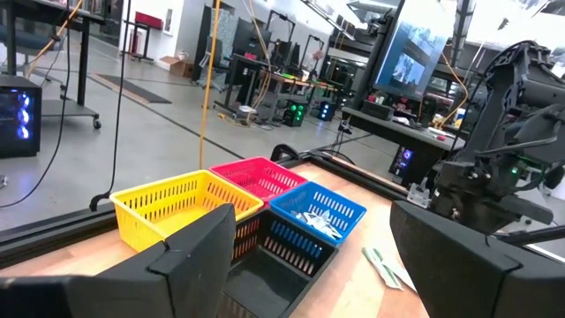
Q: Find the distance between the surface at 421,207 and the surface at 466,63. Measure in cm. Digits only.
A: 374.8
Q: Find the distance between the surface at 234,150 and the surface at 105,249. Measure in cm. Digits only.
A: 255.9
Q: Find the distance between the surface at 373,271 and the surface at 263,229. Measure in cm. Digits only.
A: 18.0
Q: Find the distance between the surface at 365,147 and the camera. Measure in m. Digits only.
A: 3.859
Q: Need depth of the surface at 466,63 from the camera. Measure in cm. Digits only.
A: 357.4
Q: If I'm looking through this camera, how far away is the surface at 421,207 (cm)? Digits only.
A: 68.4
